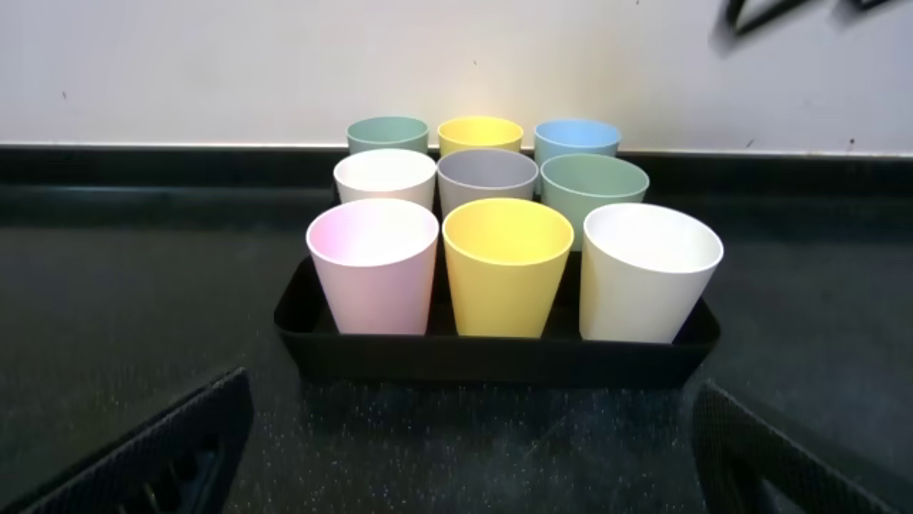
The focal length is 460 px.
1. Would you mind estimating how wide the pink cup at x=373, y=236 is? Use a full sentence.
The width of the pink cup at x=373, y=236 is 6.6 cm.
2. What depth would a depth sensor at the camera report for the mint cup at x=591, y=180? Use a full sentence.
The photo places the mint cup at x=591, y=180 at a depth of 39.4 cm.
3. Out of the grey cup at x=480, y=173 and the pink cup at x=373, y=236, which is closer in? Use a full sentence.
In the comparison between the grey cup at x=480, y=173 and the pink cup at x=373, y=236, the closer to the camera is the pink cup.
